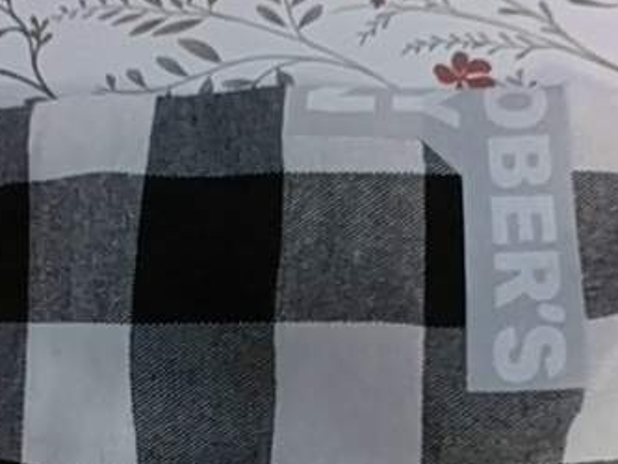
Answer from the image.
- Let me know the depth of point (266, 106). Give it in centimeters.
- 16.3 cm
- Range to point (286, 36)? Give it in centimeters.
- 17.0 cm
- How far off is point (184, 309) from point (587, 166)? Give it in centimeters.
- 10.7 cm
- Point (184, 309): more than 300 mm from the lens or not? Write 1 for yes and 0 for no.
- 0
